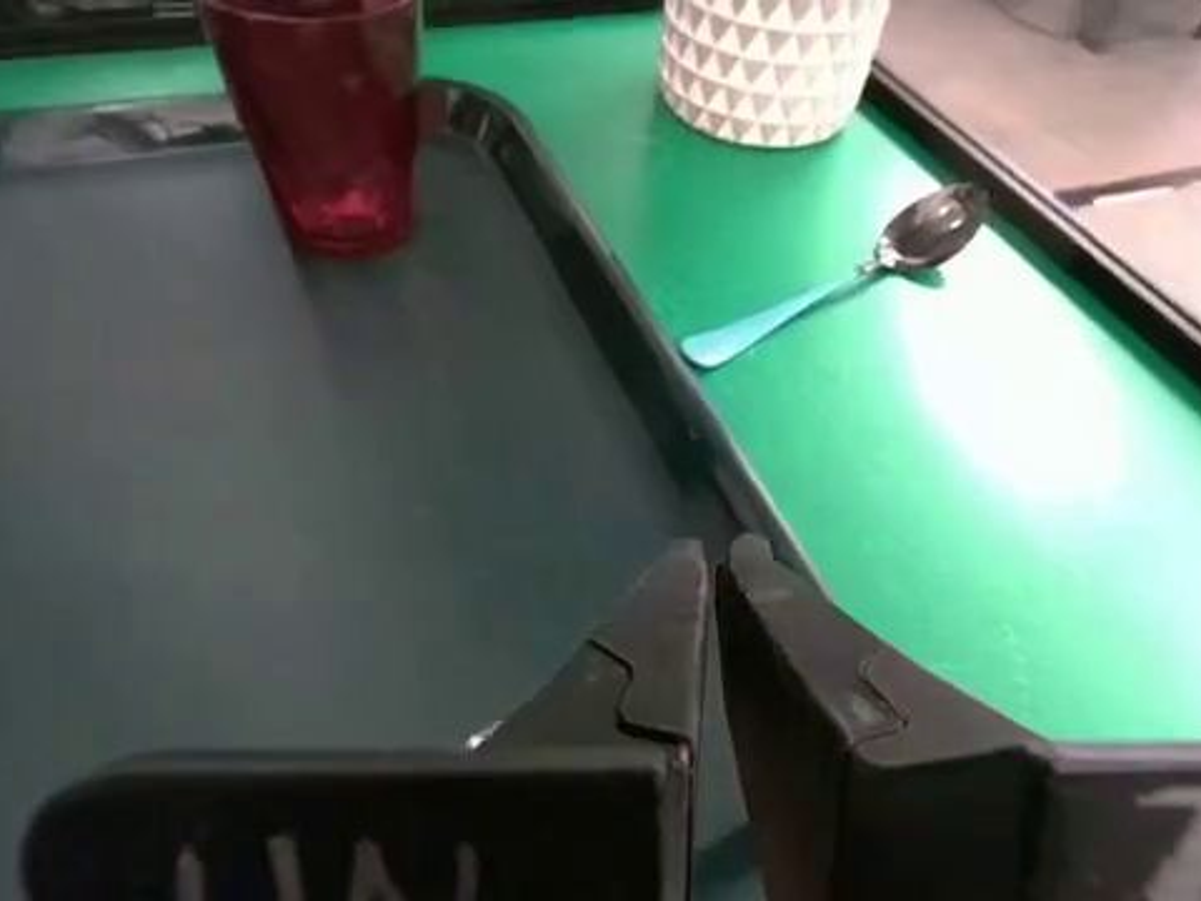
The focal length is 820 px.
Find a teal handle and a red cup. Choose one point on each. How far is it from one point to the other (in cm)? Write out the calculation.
Teal handle: pixel (711, 349), depth ≈ 38.8 cm
Red cup: pixel (316, 53), depth ≈ 33.2 cm
Gap across the image ≈ 20.1 cm
Depth gap = 38.8 − 33.2 = 5.6 cm
Distance = √(gap across the image² + depth gap²) = √(20.1² + 5.6²) = 20.9 cm
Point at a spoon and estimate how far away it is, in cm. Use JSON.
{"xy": [929, 234], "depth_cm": 45.8}
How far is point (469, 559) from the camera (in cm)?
29.5
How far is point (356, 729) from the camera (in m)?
0.253
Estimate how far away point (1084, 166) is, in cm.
243.8
